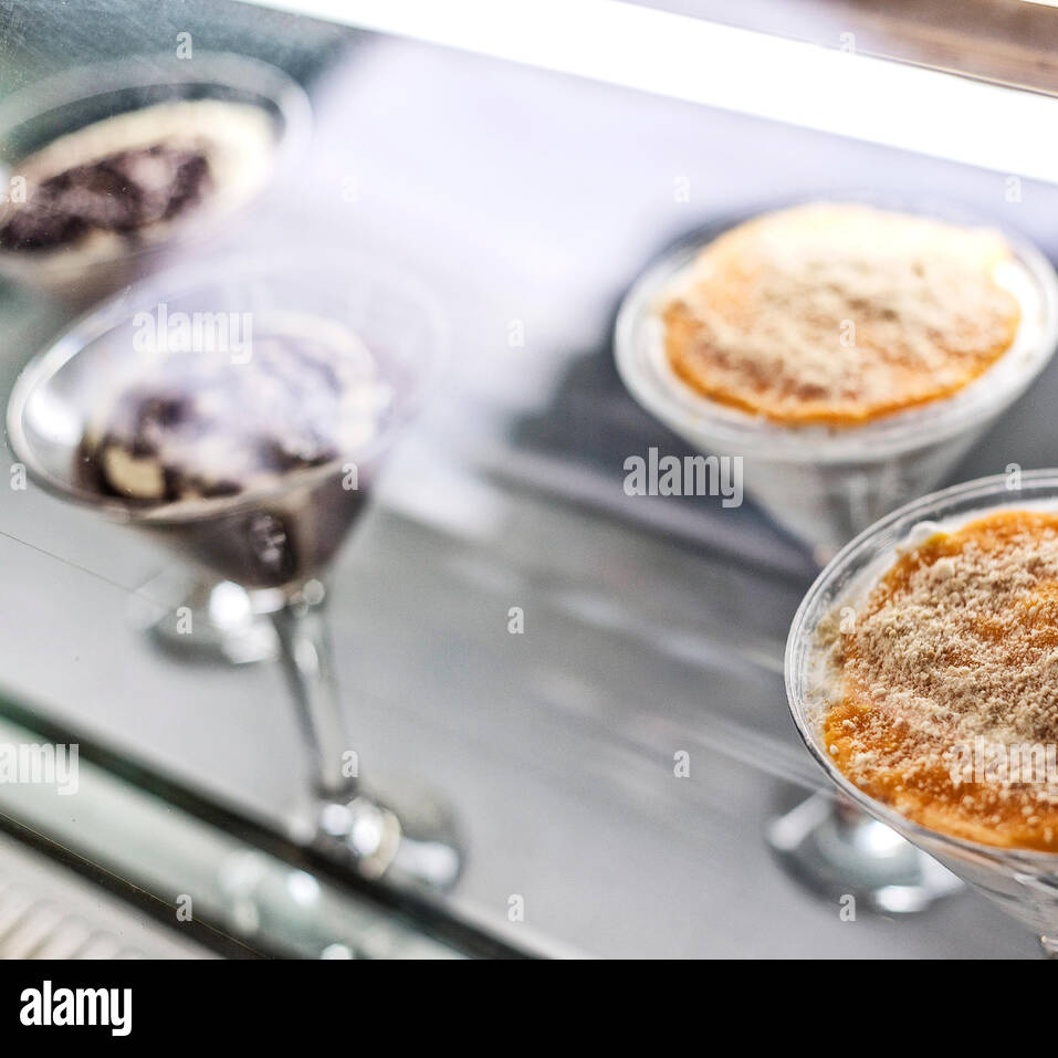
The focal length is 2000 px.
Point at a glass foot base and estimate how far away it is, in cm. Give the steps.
Position in the image: (856, 858)
Opposite edges: (770, 824), (955, 891)
Span in pixels = √((955 − 770)² + (891 − 824)²) = 197 px
True span ≈ 5.0 cm
Depth = focal length × true span / span in pixels = 2000 × 5.0 / 197 = 50.8 cm
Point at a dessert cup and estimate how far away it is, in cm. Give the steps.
Position in the image: (839, 503)
Opposite edges: (833, 199), (868, 905)
Span in pixels = √((868 − 833)² + (905 − 199)²) = 707 px
True span ≈ 17.3 cm
Depth = focal length × true span / span in pixels = 2000 × 17.3 / 707 = 48.9 cm
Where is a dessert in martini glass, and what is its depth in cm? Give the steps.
Position in the image: (839, 402)
Opposite edges: (839, 201), (850, 891)
Span in pixels = √((850 − 839)² + (891 − 201)²) = 690 px
True span ≈ 16.8 cm
Depth = focal length × true span / span in pixels = 2000 × 16.8 / 690 = 48.7 cm
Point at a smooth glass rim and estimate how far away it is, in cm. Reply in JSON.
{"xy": [1022, 498], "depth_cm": 40.3}
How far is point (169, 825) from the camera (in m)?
0.51
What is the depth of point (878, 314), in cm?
48.1
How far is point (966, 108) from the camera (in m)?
0.38
